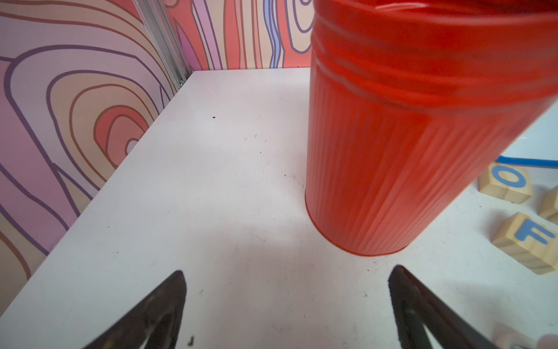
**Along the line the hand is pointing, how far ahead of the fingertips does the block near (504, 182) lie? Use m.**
0.090

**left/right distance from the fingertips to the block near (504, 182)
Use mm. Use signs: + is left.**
-203

